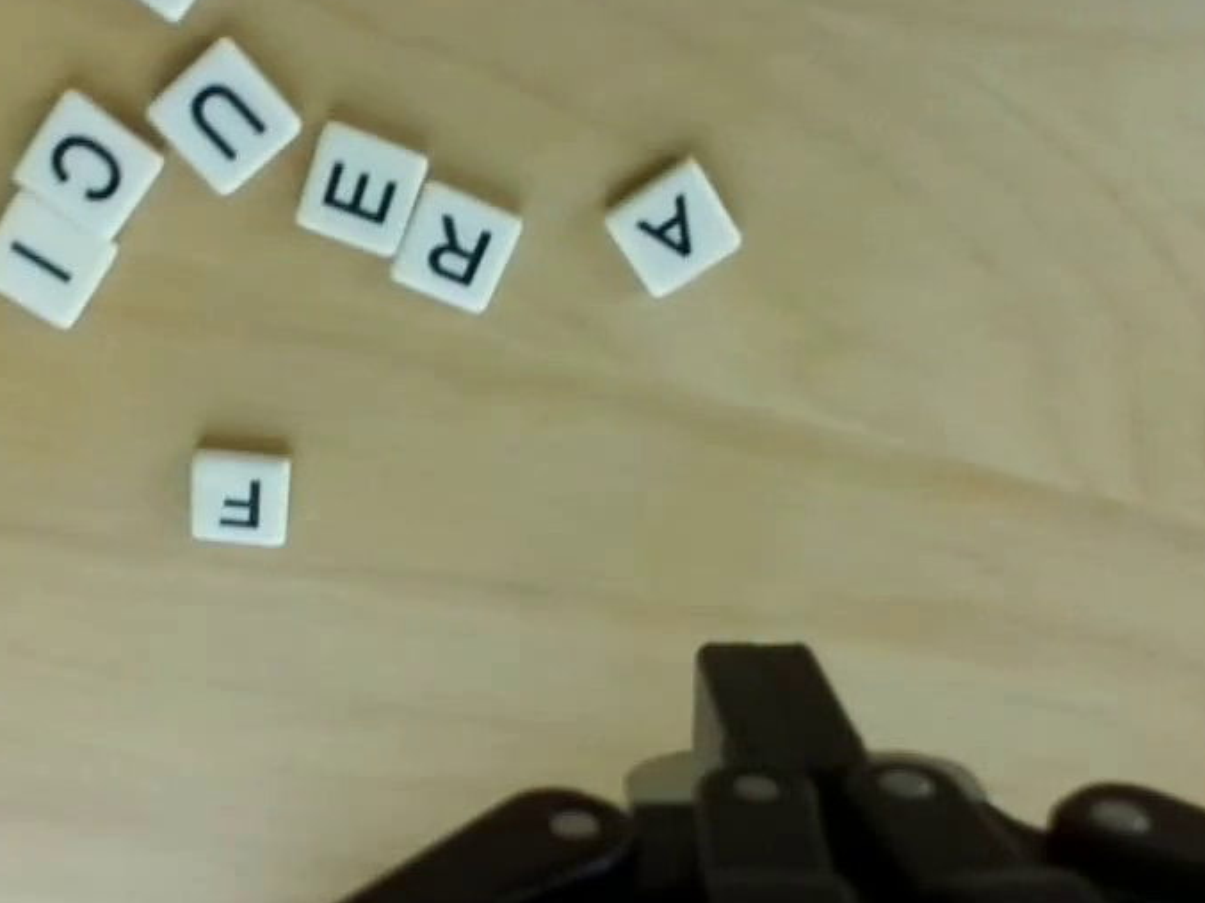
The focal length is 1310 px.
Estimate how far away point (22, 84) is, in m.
0.215
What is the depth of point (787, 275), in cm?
24.1
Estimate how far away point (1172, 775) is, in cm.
31.6
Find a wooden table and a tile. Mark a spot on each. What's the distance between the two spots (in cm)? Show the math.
Wooden table: at (1072, 458), depth ≈ 26.6 cm
Tile: at (673, 225), depth ≈ 23.1 cm
Offset in the image plane ≈ 9.3 cm
Depth offset = 26.6 - 23.1 = 3.5 cm
Total distance = sqrt(offset in the image plane^2 + depth offset^2) = sqrt(9.3^2 + 3.5^2) = 9.9 cm
